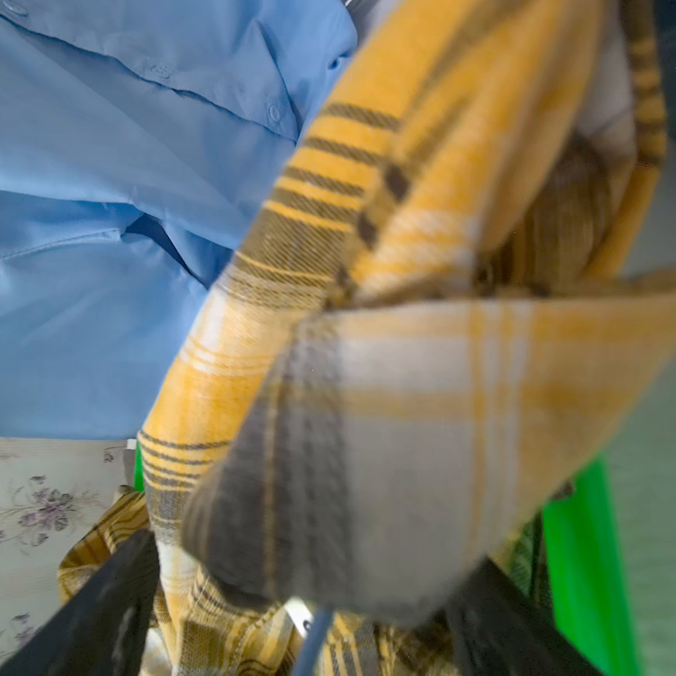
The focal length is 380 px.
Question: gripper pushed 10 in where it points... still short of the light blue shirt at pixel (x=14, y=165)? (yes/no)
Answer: No.

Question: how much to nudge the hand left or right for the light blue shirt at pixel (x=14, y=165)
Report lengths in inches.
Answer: left 5.6

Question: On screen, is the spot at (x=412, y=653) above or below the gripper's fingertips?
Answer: Below.

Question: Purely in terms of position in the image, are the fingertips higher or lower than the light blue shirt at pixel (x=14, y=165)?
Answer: Lower.

